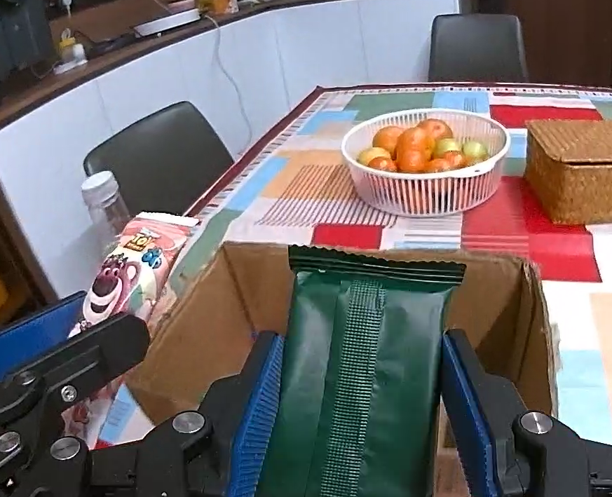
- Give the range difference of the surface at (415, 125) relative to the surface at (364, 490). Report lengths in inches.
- about 25.0 in
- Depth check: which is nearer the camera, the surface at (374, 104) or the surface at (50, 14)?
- the surface at (374, 104)
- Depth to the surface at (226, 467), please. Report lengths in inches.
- about 2.9 in
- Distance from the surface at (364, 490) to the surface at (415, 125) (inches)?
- about 28.2 in
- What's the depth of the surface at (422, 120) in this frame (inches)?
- about 27.3 in
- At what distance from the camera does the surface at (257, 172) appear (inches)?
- about 30.5 in
